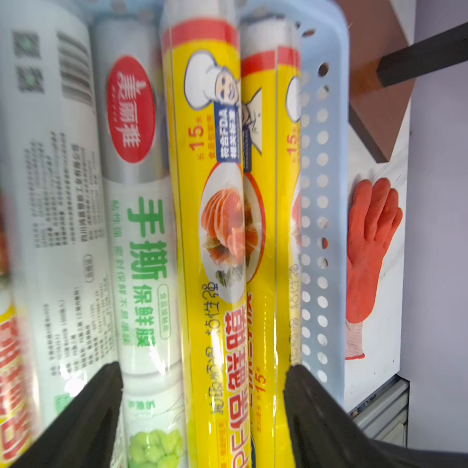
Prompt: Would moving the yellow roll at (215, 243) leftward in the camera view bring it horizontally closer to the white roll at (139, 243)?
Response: yes

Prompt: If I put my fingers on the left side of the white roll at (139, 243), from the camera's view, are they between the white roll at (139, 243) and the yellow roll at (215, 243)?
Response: no

